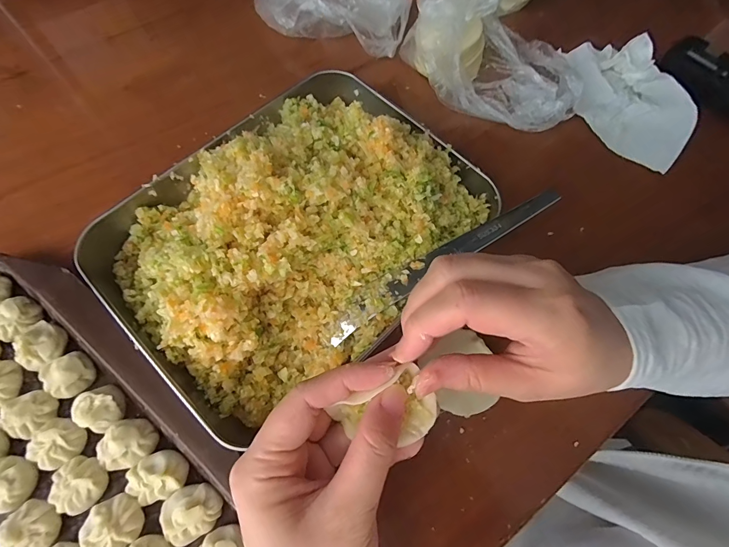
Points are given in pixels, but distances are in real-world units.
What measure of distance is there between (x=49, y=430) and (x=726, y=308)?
41.5 cm

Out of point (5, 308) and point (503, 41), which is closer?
point (5, 308)

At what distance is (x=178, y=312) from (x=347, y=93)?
235 millimetres

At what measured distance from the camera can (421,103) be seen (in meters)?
0.385

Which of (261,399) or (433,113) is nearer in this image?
(261,399)

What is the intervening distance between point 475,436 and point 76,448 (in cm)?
25.7

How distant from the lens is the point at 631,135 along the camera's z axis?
0.360 m

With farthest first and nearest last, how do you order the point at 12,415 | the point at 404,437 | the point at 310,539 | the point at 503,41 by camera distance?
1. the point at 503,41
2. the point at 12,415
3. the point at 404,437
4. the point at 310,539

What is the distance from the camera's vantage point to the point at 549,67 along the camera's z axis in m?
0.363

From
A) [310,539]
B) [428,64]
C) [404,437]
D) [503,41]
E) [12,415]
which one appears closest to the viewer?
[310,539]

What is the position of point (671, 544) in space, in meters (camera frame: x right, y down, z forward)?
(0.191, 0.169, 0.229)

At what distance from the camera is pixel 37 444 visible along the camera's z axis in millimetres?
224

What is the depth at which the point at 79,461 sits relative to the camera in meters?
0.226

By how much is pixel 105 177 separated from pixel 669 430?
627mm

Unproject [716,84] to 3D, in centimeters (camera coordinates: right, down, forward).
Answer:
(38.0, -20.4, 39.7)

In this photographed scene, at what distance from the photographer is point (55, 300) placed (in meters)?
0.246

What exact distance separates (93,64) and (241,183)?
675mm

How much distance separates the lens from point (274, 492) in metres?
0.160

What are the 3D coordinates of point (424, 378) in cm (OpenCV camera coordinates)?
(2.9, 5.0, 17.6)

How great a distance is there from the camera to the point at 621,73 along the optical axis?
1.252 ft

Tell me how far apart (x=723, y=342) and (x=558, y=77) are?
272mm

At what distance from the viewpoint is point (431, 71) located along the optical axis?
1.091ft

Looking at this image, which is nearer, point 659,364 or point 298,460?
point 298,460
